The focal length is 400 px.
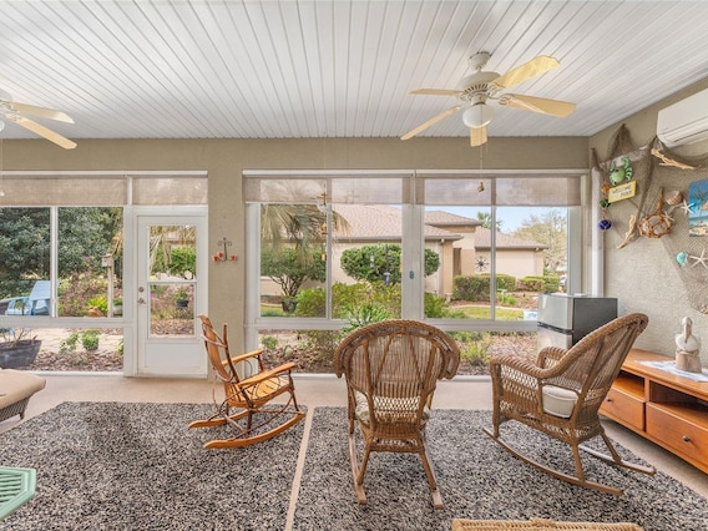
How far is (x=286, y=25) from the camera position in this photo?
234 centimetres

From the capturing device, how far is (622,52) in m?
2.67

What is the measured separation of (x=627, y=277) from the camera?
381 cm

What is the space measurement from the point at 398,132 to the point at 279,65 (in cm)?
162

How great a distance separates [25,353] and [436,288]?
461 centimetres

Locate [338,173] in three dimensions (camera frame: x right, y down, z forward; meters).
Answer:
(-0.17, -0.96, 4.18)

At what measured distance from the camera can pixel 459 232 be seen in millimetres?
4345

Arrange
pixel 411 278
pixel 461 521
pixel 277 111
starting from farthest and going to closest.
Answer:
pixel 411 278 > pixel 277 111 > pixel 461 521

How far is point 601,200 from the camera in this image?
4.01m

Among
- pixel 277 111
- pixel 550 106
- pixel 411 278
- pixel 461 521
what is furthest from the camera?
pixel 411 278

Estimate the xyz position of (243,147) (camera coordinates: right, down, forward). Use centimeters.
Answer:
(-118, -125, 418)

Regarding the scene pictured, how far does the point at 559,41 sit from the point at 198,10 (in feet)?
7.19

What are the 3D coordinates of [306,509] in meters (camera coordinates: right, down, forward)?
(-0.27, 1.36, 2.21)

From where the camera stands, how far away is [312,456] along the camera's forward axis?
8.87 ft

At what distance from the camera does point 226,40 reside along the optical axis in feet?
8.03

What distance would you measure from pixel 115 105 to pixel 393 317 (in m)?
3.25

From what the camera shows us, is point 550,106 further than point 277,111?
No

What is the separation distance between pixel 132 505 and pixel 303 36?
115 inches

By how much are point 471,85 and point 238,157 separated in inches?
101

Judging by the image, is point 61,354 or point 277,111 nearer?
point 277,111

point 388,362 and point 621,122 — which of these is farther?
point 621,122

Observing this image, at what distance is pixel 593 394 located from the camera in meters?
2.59

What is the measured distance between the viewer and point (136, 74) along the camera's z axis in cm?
283
